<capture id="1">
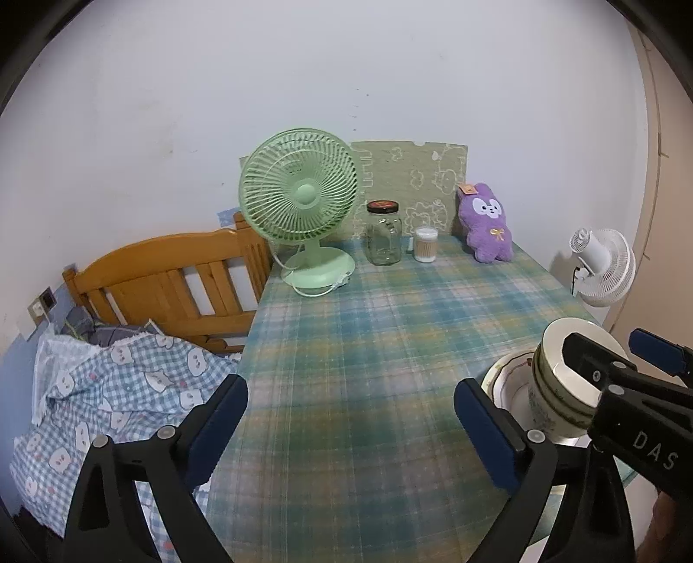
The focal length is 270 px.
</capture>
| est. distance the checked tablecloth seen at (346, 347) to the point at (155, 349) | 26.5 inches |
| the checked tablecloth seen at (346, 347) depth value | 16.2 inches |
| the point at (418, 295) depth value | 20.0 inches |
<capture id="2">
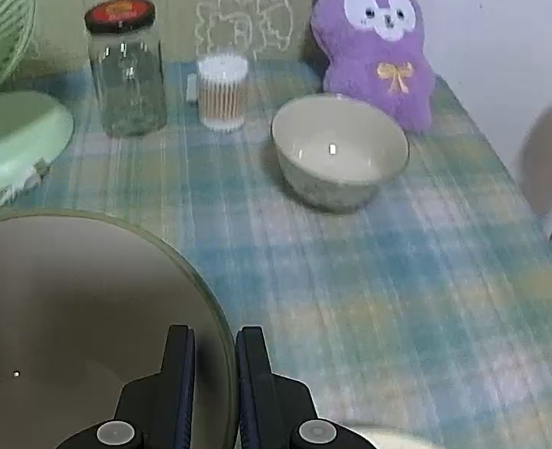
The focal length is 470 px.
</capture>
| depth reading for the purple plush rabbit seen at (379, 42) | 18.8 inches |
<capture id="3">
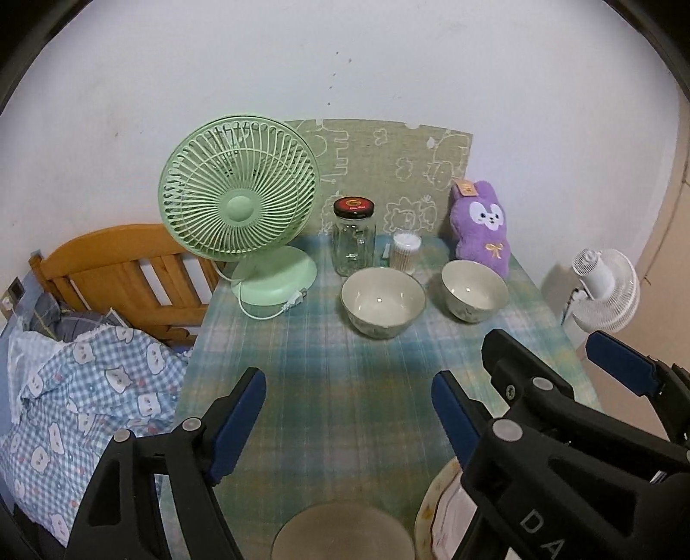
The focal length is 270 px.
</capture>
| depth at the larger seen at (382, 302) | 16.7 inches |
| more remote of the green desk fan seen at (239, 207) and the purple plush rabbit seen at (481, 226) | the purple plush rabbit |
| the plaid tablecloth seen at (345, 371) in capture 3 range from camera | 14.5 inches |
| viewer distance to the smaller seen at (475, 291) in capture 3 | 17.4 inches |
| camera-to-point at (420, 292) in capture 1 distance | 20.2 inches |
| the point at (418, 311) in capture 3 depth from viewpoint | 14.7 inches |
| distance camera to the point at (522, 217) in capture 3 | 22.5 inches |
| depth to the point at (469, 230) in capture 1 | 24.2 inches |
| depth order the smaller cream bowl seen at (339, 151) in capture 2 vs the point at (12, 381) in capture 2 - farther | the smaller cream bowl seen at (339, 151) in capture 2 |
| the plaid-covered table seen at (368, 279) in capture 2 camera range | 15.6 inches |
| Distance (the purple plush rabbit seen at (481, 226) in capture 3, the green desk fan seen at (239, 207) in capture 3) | 17.4 inches |
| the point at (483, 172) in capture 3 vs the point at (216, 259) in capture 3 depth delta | 5.6 inches |
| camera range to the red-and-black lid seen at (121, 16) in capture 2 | 15.9 inches |
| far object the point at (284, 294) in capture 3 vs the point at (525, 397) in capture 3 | the point at (284, 294) in capture 3 |
